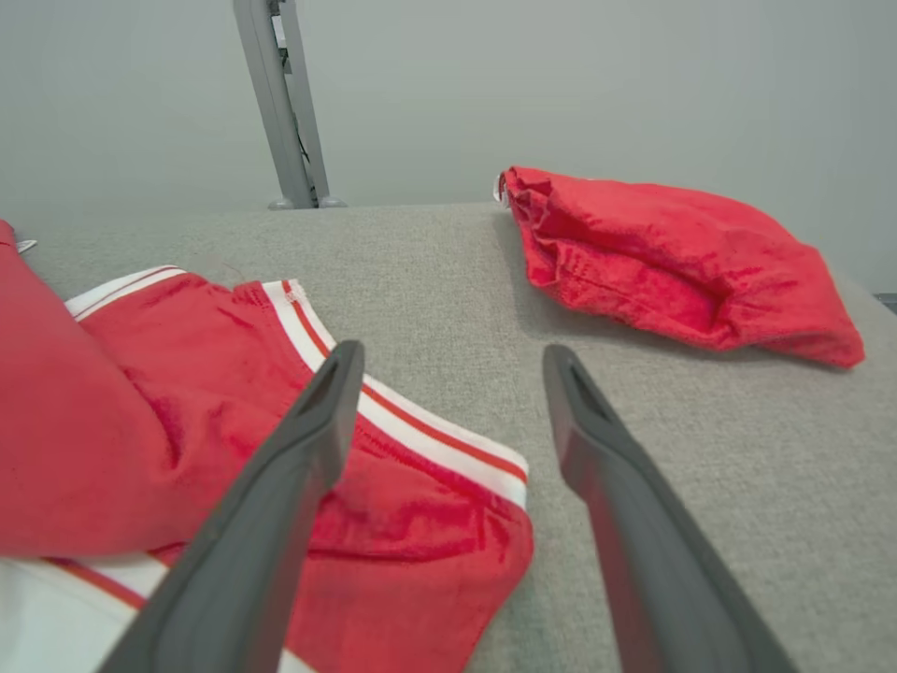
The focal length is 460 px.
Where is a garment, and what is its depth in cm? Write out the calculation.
Location: (666, 258)
Edges: (521, 231), (840, 299)
Size in the image = sqrt((840 - 521)^2 + (299 - 231)^2) = 326 px
Physical size: about 15.3 cm
Depth = focal length * physical size / size in the image = 460 * 15.3 / 326 = 21.6 cm
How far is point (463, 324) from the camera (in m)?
0.23
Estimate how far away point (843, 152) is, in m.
0.62
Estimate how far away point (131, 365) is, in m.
0.19
